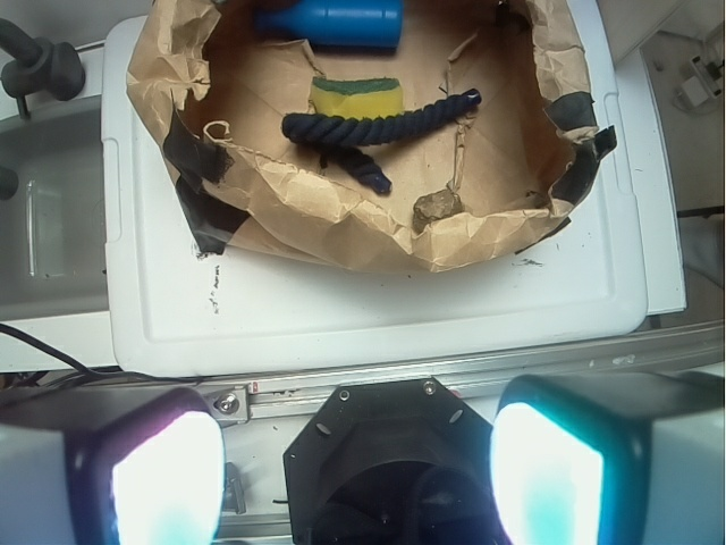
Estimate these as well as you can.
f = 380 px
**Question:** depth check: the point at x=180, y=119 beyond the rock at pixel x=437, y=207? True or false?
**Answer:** False.

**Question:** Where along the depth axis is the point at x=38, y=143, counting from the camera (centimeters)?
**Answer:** 31.1 cm.

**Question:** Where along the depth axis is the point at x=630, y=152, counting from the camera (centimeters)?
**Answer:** 28.5 cm.

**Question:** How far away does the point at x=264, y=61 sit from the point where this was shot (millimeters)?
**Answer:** 290 mm.

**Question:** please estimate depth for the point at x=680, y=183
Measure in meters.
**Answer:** 0.288 m.

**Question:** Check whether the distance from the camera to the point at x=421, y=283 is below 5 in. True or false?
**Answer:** False.

